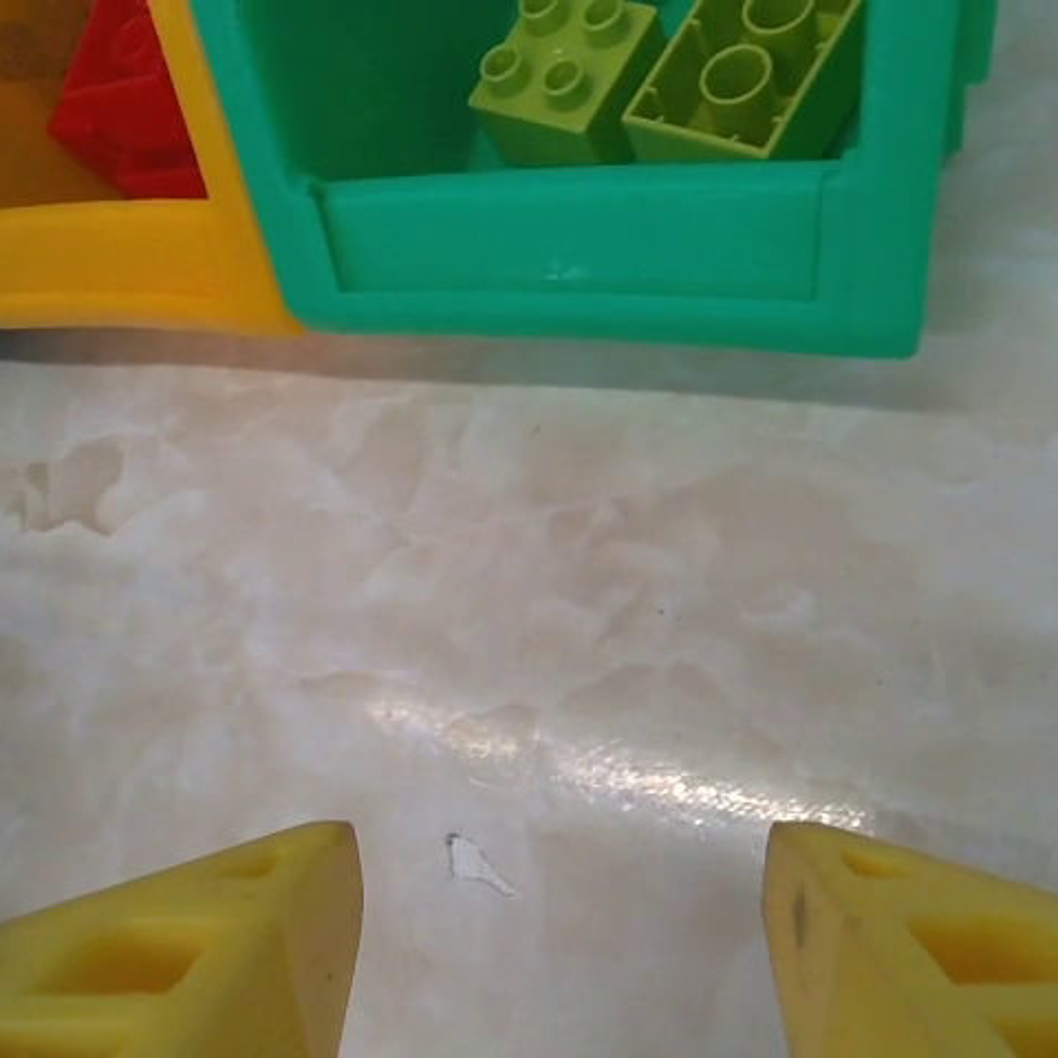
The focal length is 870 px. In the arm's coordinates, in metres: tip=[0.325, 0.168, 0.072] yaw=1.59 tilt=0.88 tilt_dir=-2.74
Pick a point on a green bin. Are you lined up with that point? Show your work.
Green bin: at (580, 232)
Spot straight below the gripper: (712, 859)
Offset right in the image: about -0.004 m
Offset up in the image: about 0.097 m
Image right, in the arm's axes = (cos(yaw), sin(yaw)) = (cos(1.59), sin(1.59)) = (-0.019, 1.000)
Image up, in the arm's axes = (-sin(yaw), cos(yaw)) = (-1.000, -0.019)
Move = offset right * image right + offset up * image up = -0.004 * (-0.019, 1.000) + 0.097 * (-1.000, -0.019) = (-0.097, -0.006) m
Goal = tip + move = (0.325, 0.168) + (-0.097, -0.006) = (0.228, 0.162) m
Length of the move = sqrt((-0.097)^2 + (-0.006)^2) = 0.097 m
Lined up (within 0.02 m)? 0.097 >= 0.02, so no
